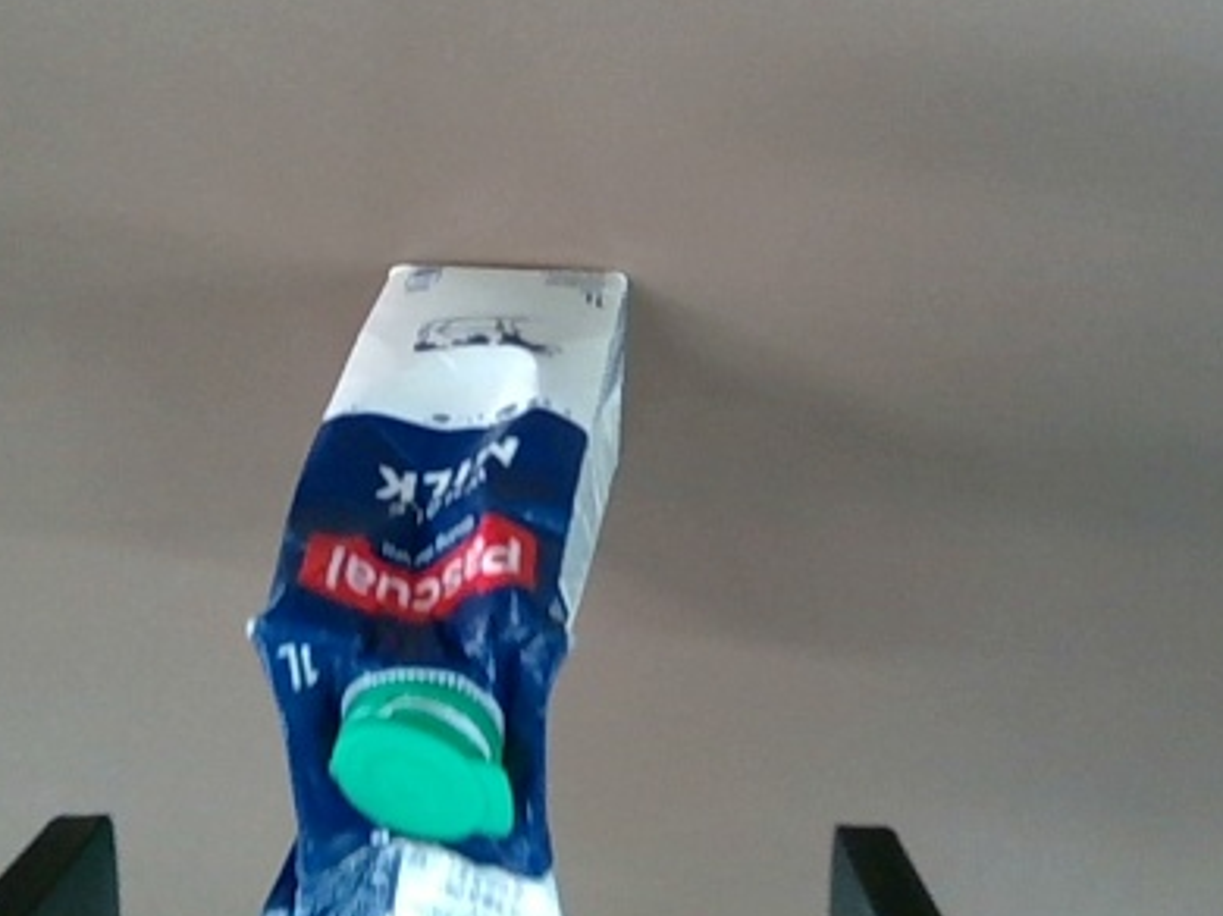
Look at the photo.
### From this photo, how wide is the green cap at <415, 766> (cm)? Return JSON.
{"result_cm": 3.0}

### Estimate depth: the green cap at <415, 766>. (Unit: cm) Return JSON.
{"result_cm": 21.7}

